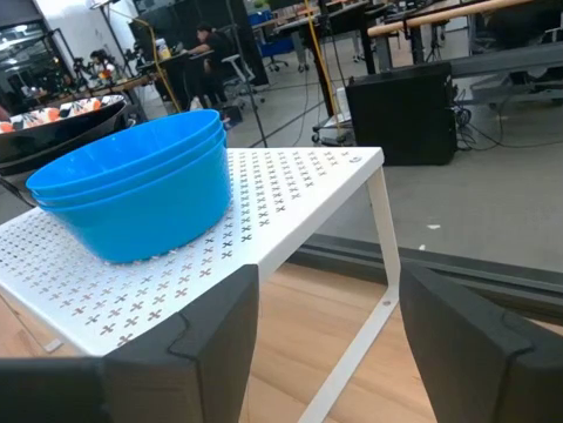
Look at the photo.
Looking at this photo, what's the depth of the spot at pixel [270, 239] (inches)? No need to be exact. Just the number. 8
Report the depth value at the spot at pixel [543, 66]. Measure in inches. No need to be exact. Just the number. 86
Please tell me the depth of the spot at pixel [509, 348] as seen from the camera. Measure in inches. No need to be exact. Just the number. 2
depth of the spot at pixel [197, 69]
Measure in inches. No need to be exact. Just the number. 182
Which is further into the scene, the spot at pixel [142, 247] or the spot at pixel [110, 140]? spot at pixel [110, 140]
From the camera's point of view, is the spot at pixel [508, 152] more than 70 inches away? yes
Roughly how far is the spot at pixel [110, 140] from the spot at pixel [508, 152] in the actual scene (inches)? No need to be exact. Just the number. 106
